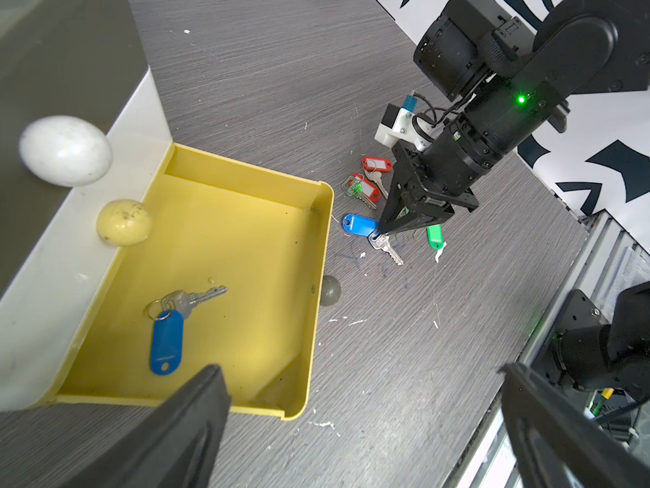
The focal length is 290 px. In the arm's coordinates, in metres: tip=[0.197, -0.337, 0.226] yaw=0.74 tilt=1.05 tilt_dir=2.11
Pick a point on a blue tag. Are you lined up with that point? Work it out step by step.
Blue tag: pixel (166, 347)
Going straight down, the gripper lands at: (284, 397)
Gap right in the picture ≈ -0.106 m
Gap up in the picture ≈ 0.034 m
Picture right, in the arm's axes = (cos(yaw), sin(yaw)) = (cos(0.74), sin(0.74)) = (0.738, 0.674)
Picture up, in the arm's axes = (-sin(yaw), cos(yaw)) = (-0.674, 0.738)
Move = gap right × picture right + gap up × picture up = -0.106 × (0.738, 0.674) + 0.034 × (-0.674, 0.738) = (-0.101, -0.046) m
Goal = tip + move = (0.197, -0.337) + (-0.101, -0.046) = (0.096, -0.383) m
Distance to move = √((-0.101)² + (-0.046)²) = 0.111 m
Lined up (within 0.02 m)? 0.111 ≥ 0.02, so no
